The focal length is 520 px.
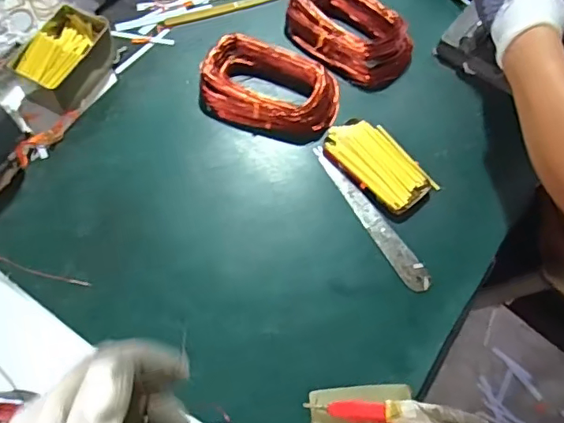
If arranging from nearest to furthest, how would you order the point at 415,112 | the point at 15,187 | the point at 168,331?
the point at 168,331 < the point at 15,187 < the point at 415,112

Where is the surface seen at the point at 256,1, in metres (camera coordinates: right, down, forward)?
(-0.041, -0.336, 0.840)

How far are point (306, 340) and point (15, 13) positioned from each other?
2.136 feet

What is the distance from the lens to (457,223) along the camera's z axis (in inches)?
26.41

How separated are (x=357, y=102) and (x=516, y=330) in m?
0.943

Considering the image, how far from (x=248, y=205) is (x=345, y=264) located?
0.141 m

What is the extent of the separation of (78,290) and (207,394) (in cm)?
19.1

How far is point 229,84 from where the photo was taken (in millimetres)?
730

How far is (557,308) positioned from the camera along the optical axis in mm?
900

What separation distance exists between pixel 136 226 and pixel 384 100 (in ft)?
1.308

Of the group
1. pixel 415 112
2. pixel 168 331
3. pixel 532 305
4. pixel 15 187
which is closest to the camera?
pixel 168 331

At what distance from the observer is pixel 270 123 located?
0.713m

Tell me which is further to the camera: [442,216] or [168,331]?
[442,216]

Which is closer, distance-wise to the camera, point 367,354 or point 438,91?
point 367,354

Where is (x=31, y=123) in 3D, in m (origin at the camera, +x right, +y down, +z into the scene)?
(-0.347, -0.122, 0.710)

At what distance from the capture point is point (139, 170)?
26.51 inches

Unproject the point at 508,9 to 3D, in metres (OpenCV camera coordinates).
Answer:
(0.290, -0.258, 0.687)

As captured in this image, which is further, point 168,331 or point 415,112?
point 415,112

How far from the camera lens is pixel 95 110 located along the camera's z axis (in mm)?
724

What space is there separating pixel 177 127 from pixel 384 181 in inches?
11.36

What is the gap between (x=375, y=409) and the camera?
0.339 m

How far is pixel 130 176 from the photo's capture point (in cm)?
66.8

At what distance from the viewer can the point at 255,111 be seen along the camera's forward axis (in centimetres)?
70.8
